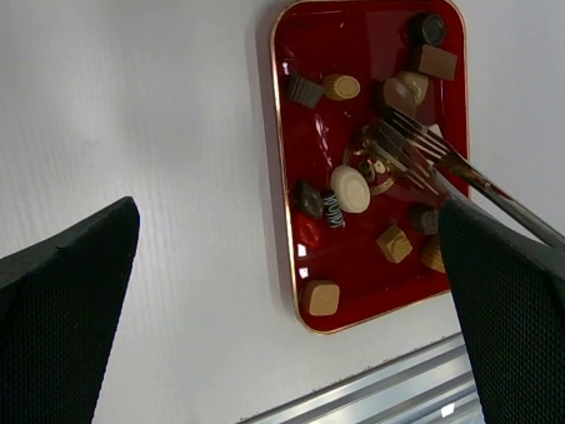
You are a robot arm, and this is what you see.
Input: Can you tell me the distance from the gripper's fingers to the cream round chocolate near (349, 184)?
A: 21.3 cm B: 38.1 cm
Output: A: 21.3 cm
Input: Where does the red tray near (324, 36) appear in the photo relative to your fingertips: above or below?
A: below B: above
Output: B: above
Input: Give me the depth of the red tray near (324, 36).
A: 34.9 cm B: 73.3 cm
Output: A: 34.9 cm
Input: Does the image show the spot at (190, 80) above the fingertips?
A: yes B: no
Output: A: yes
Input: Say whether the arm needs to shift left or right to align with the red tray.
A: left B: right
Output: B: right
